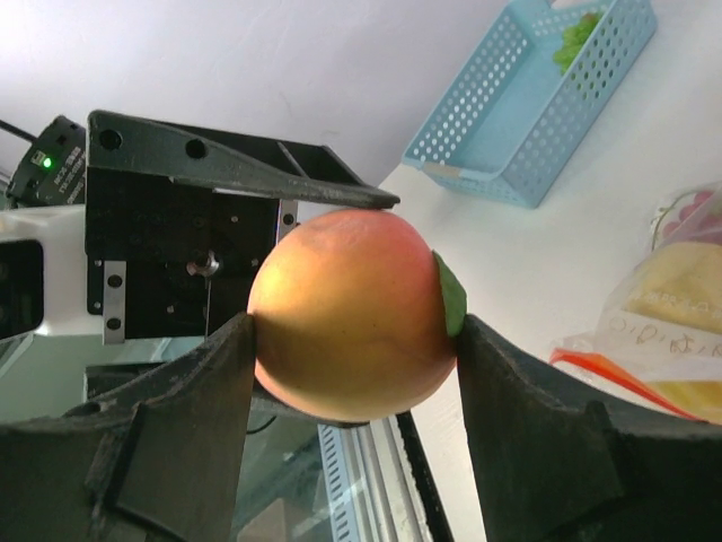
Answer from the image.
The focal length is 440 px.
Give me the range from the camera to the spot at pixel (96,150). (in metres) 0.167 metres
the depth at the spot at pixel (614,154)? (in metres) 0.474 metres
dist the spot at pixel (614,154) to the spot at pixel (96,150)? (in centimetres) 49.0 centimetres
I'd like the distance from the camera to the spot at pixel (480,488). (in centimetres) 11.5 centimetres
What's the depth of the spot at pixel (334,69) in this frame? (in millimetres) 757 millimetres
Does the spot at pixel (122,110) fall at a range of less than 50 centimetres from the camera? nope
